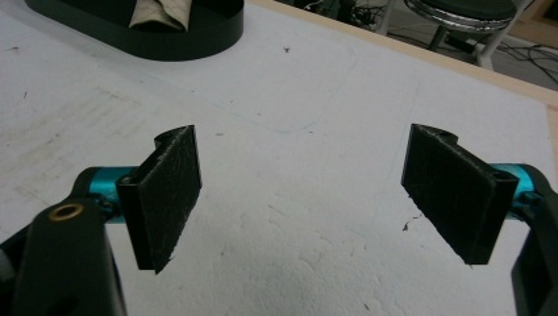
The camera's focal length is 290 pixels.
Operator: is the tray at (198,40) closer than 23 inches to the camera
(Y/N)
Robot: Y
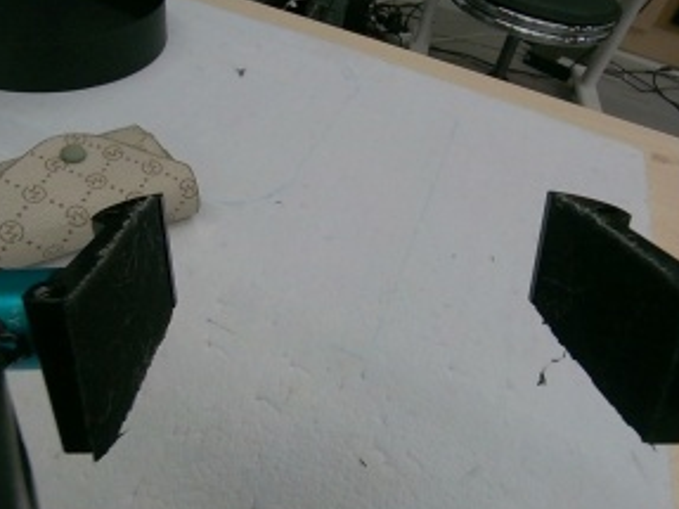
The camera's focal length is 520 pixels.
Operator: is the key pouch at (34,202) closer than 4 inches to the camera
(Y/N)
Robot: N
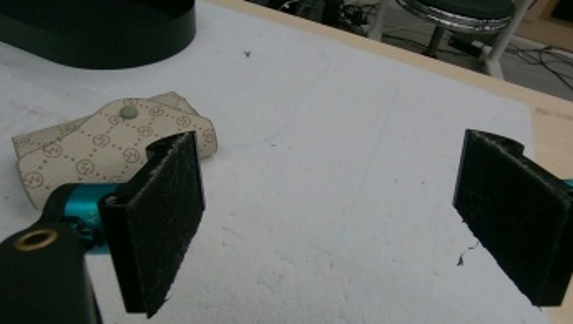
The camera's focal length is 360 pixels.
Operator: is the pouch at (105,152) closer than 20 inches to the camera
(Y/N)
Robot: Y
